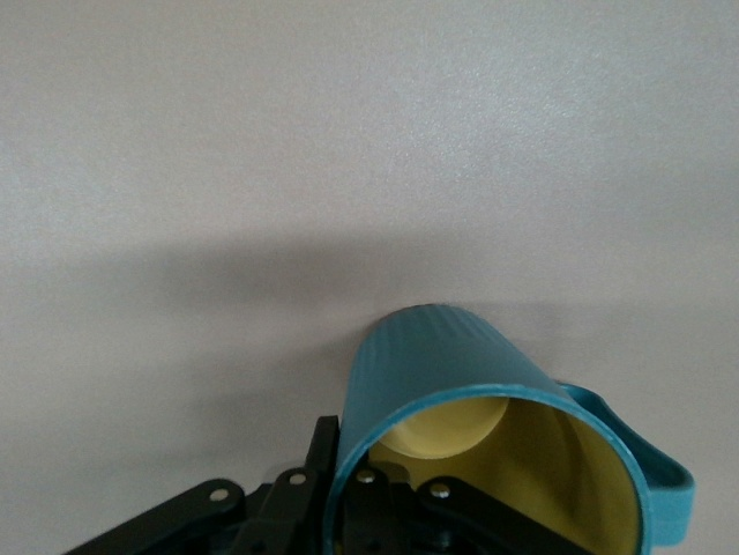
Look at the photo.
How far back from the lens is the teal cup seen at (485, 451)? Roughly is fine. 0.19 m.
At what distance from the camera does point (535, 200) appear? Roughly is fine. 0.18 m.
How far apart are point (535, 200) and the teal cup seen at (485, 451) in real space, point to point? Roughly is fine. 0.11 m.
What distance is there between point (146, 205) and point (159, 461)? Roughly is fine. 0.12 m.
Can you tell how far point (402, 434) is from the camera? Roughly is fine. 0.20 m.
Looking at this photo, what's the depth of point (159, 461)? Roughly is fine. 0.21 m.
Tell me the distance between the camera and point (546, 238). Roughly is fine. 0.19 m.
